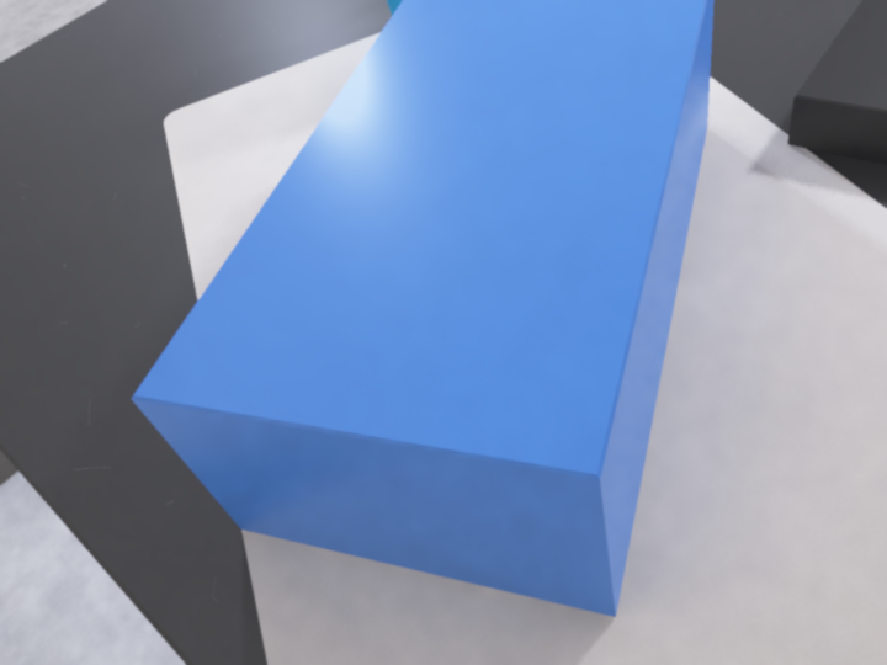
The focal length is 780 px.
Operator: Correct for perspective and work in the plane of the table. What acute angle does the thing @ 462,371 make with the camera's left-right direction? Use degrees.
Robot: 72
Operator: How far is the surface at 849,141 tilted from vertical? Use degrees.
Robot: 0
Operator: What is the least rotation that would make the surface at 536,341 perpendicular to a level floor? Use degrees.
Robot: 90
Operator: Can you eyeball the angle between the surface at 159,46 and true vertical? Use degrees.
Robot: 90
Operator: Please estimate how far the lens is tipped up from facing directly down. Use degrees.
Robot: 43
